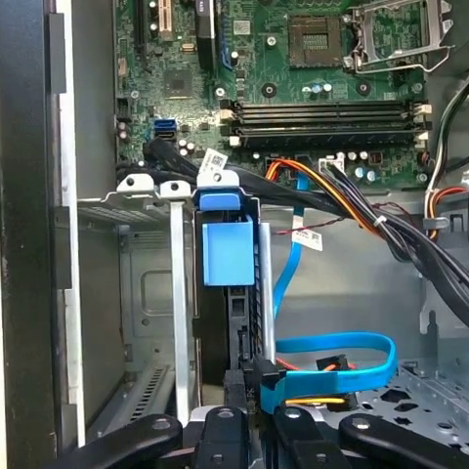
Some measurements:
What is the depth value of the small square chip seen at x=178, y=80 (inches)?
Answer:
12.0 inches, roughly.
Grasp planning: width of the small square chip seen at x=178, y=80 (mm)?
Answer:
Around 22 millimetres across.
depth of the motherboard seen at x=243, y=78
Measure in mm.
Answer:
306 millimetres.
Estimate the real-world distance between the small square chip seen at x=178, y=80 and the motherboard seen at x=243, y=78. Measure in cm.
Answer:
Looks like 5.2 centimetres.
